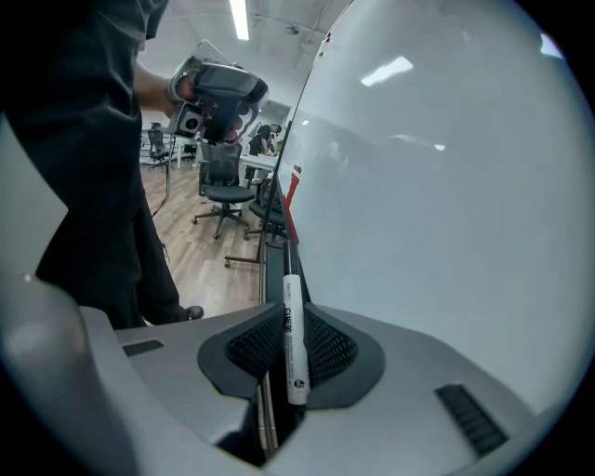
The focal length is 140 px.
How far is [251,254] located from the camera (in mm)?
1304

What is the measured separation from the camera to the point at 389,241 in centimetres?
8.4

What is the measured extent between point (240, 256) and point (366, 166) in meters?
1.300

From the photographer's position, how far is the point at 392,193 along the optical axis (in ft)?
0.277

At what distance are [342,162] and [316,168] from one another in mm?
79

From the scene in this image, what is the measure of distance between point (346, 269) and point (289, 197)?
0.860 ft

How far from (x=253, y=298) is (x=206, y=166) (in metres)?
1.352

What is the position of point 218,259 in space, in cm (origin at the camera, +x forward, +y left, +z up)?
(112.8, 68.8, -21.8)

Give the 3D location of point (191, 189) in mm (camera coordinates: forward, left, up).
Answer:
(2109, 1913, 822)

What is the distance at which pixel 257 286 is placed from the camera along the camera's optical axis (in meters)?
1.029

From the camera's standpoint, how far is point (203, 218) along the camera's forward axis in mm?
1533

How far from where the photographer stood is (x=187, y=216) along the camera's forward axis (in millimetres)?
1488

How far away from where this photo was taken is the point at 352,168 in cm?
13.1

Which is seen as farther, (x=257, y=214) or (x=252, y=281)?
(x=257, y=214)

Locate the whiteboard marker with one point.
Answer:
(294,344)

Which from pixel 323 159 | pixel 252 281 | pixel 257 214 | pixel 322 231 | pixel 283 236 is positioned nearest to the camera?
pixel 322 231

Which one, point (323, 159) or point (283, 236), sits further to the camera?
point (283, 236)

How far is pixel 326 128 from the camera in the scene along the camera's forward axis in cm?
21.0
